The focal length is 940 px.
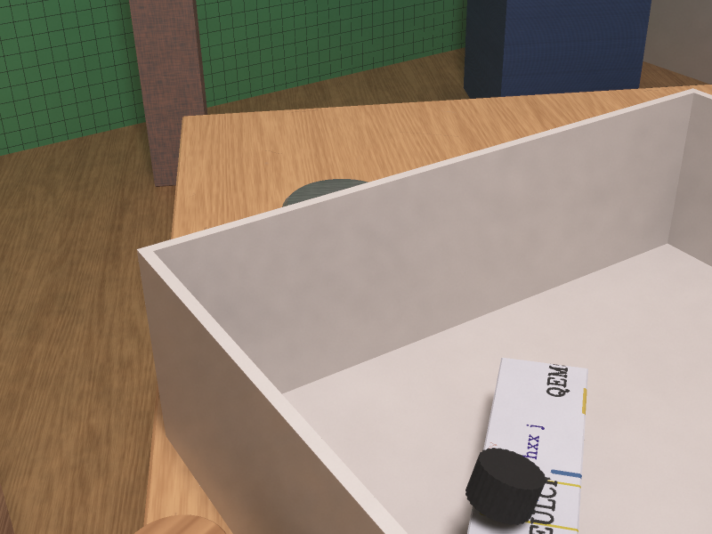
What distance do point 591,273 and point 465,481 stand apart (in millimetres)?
231

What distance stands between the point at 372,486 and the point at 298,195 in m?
0.28

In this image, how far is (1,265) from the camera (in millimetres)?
2214

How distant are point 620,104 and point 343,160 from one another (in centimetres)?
30.5

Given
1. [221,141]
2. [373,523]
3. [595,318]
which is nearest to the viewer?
[373,523]

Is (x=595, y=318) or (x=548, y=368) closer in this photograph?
(x=548, y=368)

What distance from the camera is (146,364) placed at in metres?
1.87

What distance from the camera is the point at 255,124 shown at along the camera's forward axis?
91.7cm

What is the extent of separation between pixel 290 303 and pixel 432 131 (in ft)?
1.36

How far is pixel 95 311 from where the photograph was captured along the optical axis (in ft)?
6.69

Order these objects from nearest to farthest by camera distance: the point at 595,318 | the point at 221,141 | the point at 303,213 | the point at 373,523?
the point at 373,523 < the point at 303,213 < the point at 595,318 < the point at 221,141

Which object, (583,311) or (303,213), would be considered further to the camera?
(583,311)

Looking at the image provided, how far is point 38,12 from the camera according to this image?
2.65 m

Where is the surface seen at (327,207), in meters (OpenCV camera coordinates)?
(-0.015, -0.032, 0.509)

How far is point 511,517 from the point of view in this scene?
1.313 ft

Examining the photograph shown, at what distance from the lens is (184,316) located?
426 millimetres

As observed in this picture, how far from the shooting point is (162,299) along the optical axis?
45.0cm

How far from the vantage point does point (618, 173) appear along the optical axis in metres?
0.63

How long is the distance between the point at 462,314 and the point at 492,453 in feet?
0.65

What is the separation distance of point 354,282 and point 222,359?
0.16 metres

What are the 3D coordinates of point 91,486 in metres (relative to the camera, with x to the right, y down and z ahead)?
(-0.445, 0.368, 1.579)

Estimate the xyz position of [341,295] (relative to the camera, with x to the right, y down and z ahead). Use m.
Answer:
(-0.008, 0.016, 0.542)
